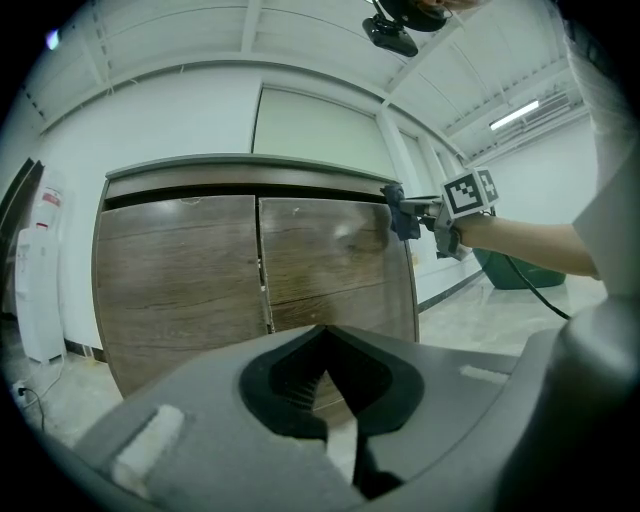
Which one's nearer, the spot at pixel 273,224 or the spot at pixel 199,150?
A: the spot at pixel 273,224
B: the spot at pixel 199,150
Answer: A: the spot at pixel 273,224
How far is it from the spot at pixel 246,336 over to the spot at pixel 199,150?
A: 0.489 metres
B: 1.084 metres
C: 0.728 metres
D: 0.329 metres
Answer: B: 1.084 metres
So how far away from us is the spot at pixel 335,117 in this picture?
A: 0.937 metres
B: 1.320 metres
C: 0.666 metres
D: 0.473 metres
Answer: B: 1.320 metres
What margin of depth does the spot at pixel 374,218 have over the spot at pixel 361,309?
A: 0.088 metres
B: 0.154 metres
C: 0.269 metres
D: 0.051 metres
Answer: D: 0.051 metres
